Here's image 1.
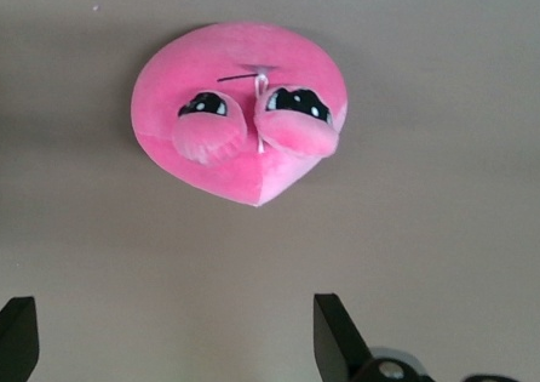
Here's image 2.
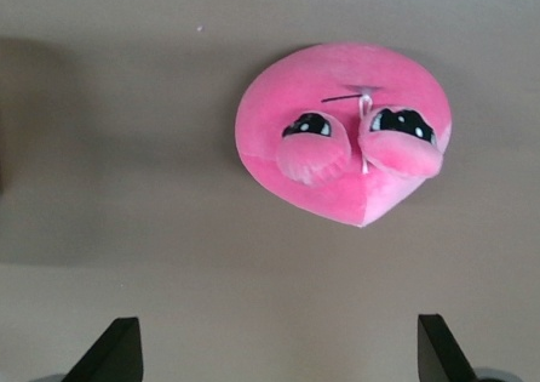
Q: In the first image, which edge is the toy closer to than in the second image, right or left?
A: left
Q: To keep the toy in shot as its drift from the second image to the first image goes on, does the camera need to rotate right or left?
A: left
